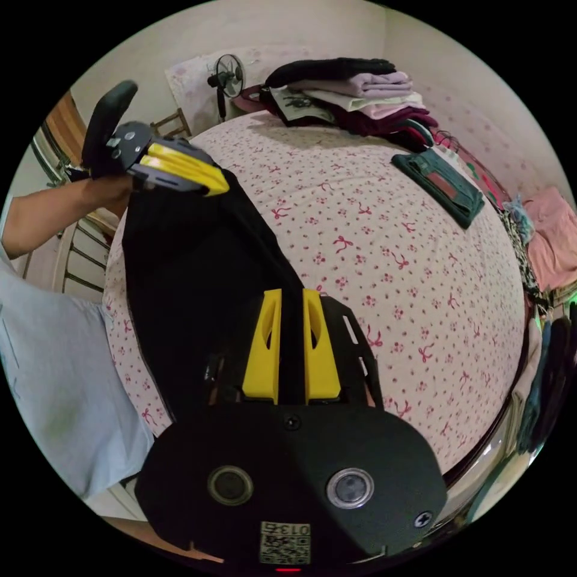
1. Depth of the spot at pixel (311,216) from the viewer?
Around 0.255 meters.
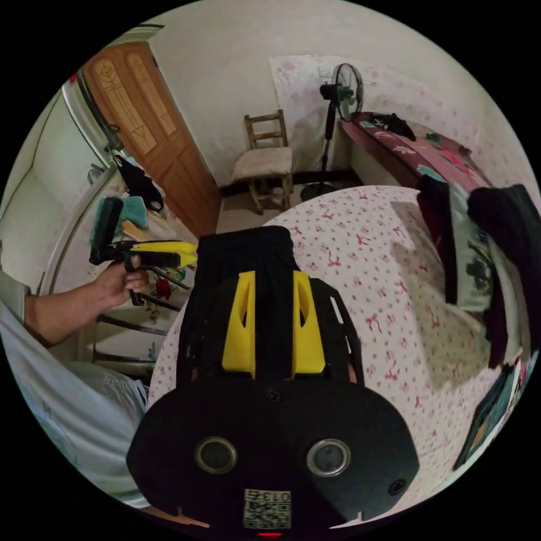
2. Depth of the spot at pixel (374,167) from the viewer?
Around 0.974 meters.
